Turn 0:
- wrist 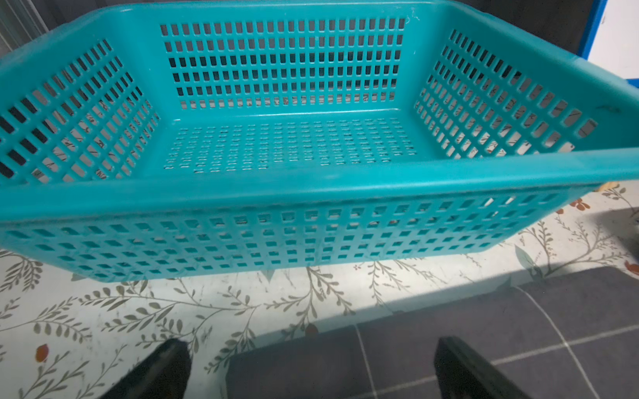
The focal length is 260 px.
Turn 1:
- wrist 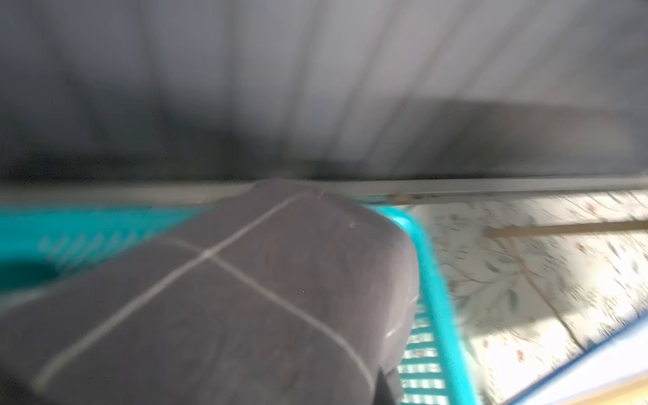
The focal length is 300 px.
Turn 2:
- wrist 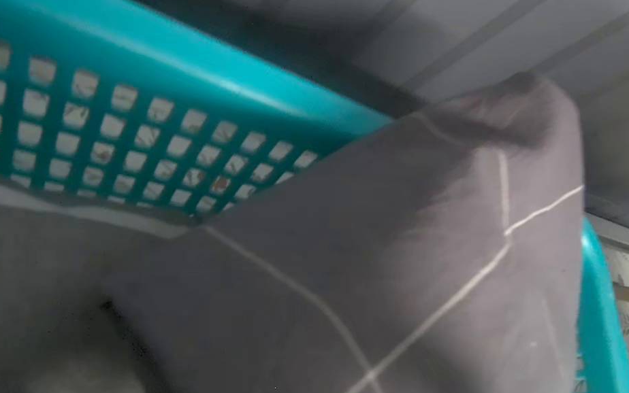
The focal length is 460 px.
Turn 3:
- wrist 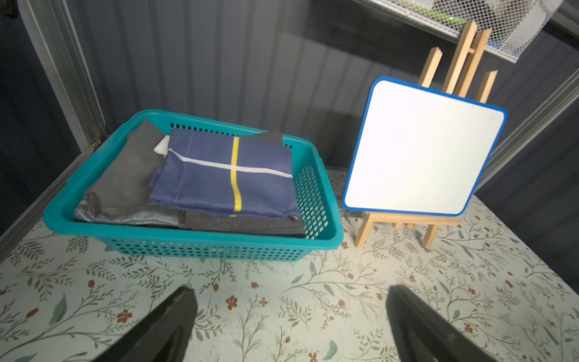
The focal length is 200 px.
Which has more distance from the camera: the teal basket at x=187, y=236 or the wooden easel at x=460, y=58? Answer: wooden easel
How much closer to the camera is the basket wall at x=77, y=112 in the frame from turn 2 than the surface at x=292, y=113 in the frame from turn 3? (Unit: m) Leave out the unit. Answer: 0.386
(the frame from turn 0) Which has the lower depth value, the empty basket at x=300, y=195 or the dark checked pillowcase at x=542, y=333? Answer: empty basket
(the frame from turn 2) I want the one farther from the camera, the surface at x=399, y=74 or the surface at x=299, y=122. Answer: surface at x=399, y=74
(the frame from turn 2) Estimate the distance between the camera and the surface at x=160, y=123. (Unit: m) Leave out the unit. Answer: 0.139
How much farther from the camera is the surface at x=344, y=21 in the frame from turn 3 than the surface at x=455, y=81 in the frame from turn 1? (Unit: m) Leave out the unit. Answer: 0.124
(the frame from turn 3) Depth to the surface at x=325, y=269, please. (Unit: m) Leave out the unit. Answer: 0.361
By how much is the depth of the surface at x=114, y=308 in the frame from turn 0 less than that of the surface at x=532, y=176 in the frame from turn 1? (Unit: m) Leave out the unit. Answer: 0.374
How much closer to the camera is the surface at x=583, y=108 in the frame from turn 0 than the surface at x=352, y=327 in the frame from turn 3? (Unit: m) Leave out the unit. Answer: 0.152
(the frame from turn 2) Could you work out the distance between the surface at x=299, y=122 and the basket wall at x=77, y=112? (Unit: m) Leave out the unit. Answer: 0.066
